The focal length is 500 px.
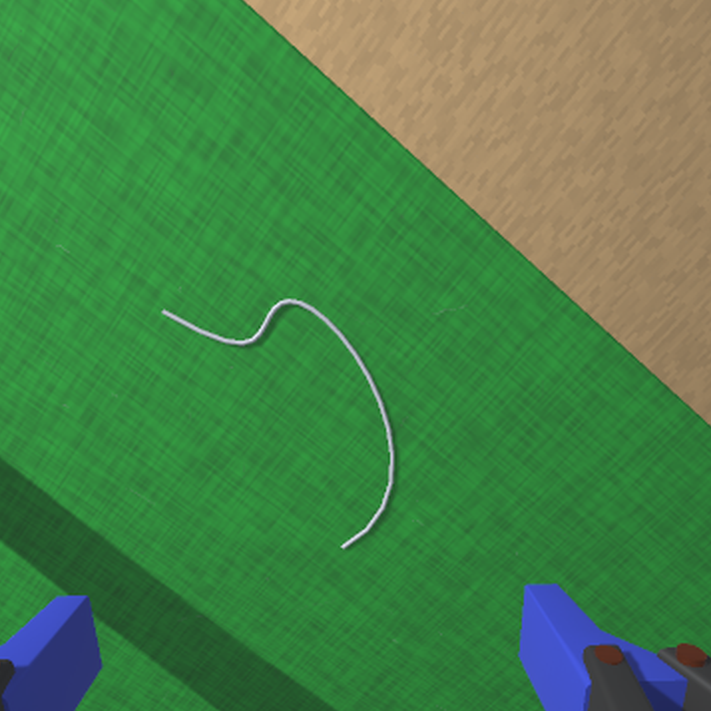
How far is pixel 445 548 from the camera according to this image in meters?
0.360

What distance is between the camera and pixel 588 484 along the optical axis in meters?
0.355

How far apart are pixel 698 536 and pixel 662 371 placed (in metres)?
1.075

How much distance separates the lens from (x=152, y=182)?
0.334m

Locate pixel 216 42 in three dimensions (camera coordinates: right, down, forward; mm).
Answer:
(-83, -178, 326)

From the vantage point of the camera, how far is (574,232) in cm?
126.2

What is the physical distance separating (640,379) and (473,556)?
6.74 inches

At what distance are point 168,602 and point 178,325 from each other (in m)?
0.218

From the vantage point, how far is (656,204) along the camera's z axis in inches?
49.49

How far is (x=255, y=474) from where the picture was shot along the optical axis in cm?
35.4

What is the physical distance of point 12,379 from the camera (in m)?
0.346

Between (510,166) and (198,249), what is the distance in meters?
1.076

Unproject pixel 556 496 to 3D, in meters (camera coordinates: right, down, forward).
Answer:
(0.147, 0.107, 0.356)

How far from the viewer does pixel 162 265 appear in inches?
13.35

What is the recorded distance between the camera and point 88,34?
1.069 ft

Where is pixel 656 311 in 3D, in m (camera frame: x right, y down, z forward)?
(0.735, -0.089, 1.282)
